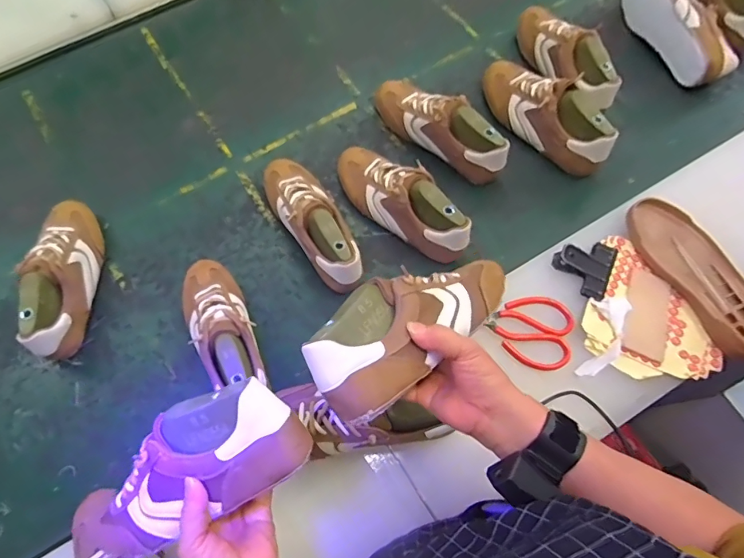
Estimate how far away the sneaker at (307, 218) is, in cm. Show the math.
Edges: (272, 161), (359, 284)
Real span across the view ≈ 23.4 cm
Span in pixels = √((359 - 272)² + (284 - 161)²) = 151 px
Focal length ≈ 450 px
Distance = focal length · real span / span in pixels = 450 · 23.4 / 151 = 69.7 cm
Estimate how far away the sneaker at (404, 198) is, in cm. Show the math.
Edges: (339, 156), (469, 242)
Real span across the view ≈ 25.0 cm
Span in pixels = √((469 - 339)² + (242 - 156)²) = 156 px
Distance = focal length · real span / span in pixels = 450 · 25.0 / 156 = 72.1 cm
